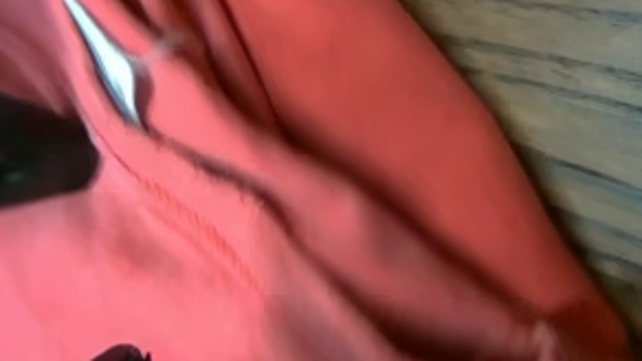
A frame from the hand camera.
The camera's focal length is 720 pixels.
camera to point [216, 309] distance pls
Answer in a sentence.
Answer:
Point [216, 309] sits 14.6 cm from the camera.
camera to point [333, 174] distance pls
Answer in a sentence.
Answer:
Point [333, 174] sits 12.9 cm from the camera.
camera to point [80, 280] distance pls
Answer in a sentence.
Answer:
Point [80, 280] sits 17.1 cm from the camera.
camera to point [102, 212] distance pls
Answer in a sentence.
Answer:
Point [102, 212] sits 16.1 cm from the camera.
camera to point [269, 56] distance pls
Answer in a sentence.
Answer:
Point [269, 56] sits 13.7 cm from the camera.
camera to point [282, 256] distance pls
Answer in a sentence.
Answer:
Point [282, 256] sits 13.2 cm from the camera.
